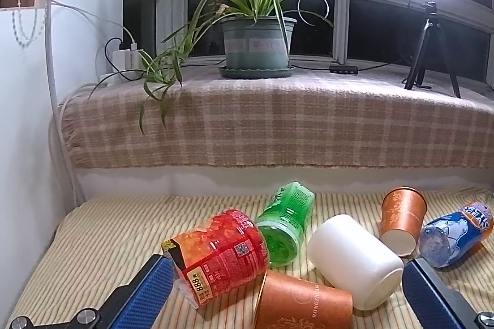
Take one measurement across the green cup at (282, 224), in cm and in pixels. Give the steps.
Real size ≈ 6.1 cm
Endpoints: (257, 217), (305, 231)
Size in the image = sqrt((305 - 257)^2 + (231 - 217)^2) = 50 px
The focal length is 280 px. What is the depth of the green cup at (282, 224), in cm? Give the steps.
Depth = focal length * real size / size in the image = 280 * 6.1 / 50 = 34.2 cm
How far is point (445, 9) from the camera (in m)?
0.970
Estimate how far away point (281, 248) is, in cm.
32.1
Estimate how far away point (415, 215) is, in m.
0.350
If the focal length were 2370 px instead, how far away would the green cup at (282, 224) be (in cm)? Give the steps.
Depth = focal length * real size / size in the image = 2370 * 6.1 / 50 = 289.1 cm
